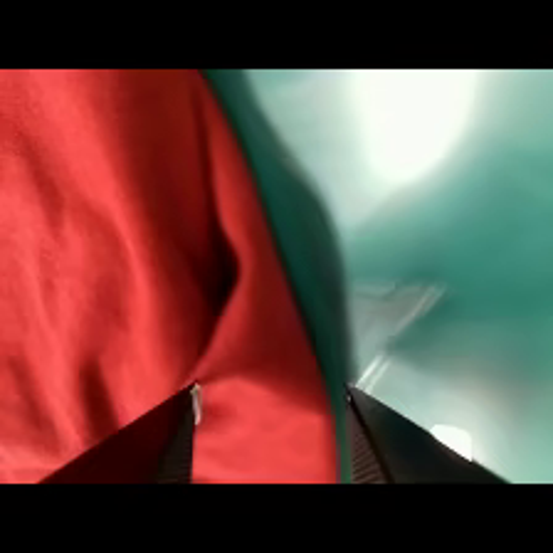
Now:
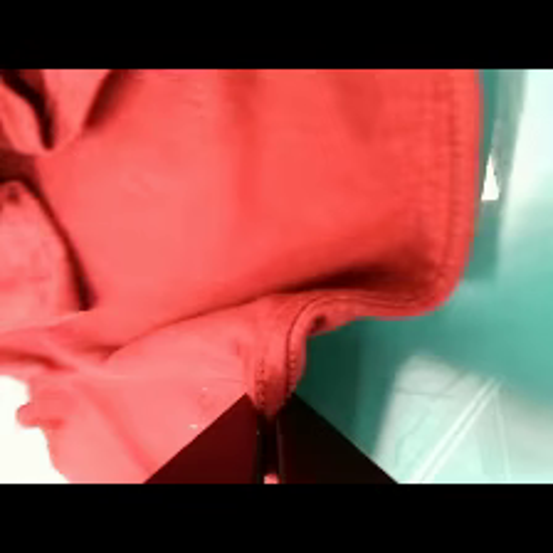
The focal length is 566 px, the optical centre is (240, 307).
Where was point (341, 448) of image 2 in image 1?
on the gripper
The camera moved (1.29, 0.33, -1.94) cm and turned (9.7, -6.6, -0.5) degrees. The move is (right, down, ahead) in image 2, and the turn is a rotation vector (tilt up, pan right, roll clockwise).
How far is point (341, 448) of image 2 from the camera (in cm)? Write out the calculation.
In image 1: it moves with the camera, so can't triangulate
Depth ≈ 14.3 cm
